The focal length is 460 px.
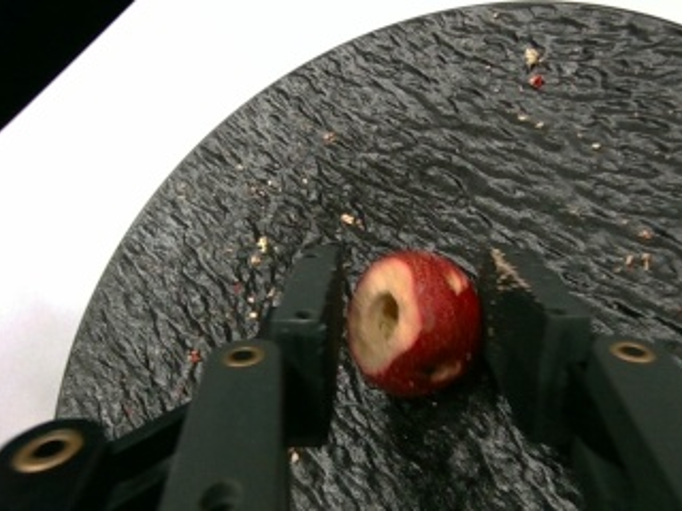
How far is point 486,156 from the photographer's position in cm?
13.4

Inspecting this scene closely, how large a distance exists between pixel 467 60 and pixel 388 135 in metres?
0.036

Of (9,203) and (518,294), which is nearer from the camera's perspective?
(518,294)

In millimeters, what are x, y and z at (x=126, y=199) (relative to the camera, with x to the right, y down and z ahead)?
(-110, -29, 248)

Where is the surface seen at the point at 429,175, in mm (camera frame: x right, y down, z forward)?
(28, -25, 142)

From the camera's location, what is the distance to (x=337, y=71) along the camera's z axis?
176mm

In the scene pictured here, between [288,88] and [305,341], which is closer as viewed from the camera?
[305,341]

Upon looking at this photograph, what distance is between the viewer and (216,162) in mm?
185

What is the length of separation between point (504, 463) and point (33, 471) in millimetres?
80

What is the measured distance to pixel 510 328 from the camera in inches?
3.19

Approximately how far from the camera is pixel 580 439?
2.66 inches

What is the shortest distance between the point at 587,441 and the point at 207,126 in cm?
23.2

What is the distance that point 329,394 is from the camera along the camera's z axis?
0.261 feet

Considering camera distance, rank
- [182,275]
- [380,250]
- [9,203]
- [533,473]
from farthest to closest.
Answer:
[9,203] > [182,275] > [380,250] > [533,473]

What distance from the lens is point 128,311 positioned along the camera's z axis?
0.165 meters

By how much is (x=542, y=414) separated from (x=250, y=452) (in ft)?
0.158

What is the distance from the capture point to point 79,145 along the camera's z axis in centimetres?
31.3

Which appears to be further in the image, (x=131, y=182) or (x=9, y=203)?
(x=9, y=203)

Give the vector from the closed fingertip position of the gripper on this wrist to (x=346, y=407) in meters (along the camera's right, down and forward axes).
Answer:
(-0.016, 0.030, 0.006)

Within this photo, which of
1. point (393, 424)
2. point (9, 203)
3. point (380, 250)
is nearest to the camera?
point (393, 424)

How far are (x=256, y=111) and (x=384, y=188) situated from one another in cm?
7.0

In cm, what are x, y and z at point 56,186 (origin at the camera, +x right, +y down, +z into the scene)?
(-17.3, -4.2, 29.6)

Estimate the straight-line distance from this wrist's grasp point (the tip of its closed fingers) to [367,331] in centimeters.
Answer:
2.4

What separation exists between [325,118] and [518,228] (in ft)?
0.290

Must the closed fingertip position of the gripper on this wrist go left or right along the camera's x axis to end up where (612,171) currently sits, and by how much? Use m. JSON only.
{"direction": "right", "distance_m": 0.049}

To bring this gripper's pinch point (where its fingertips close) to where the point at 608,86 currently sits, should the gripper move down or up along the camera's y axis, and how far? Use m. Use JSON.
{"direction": "up", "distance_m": 0.054}

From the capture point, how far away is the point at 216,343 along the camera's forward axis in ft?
0.491
